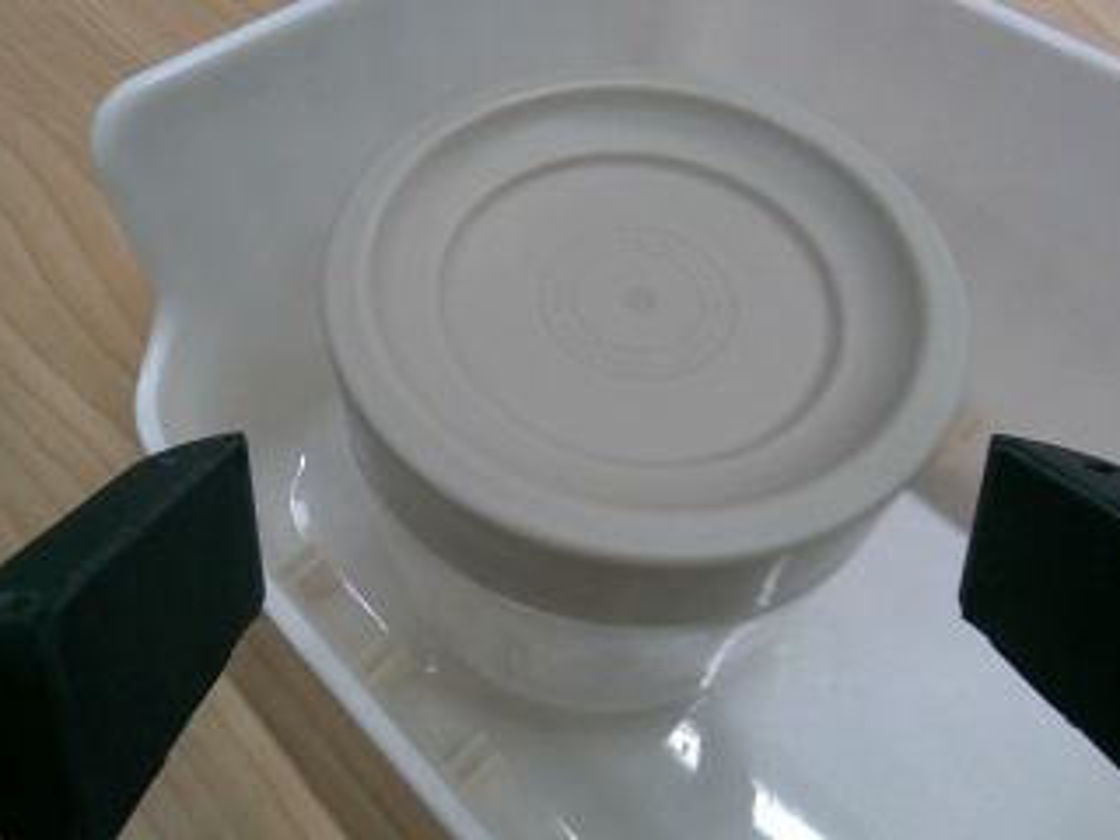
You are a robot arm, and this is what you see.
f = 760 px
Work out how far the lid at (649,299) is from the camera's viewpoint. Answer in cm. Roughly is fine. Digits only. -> 10
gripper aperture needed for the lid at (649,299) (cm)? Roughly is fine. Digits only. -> 8
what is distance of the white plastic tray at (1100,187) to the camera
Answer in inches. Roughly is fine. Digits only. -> 5
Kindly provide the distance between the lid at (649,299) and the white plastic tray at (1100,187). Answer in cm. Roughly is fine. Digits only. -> 9
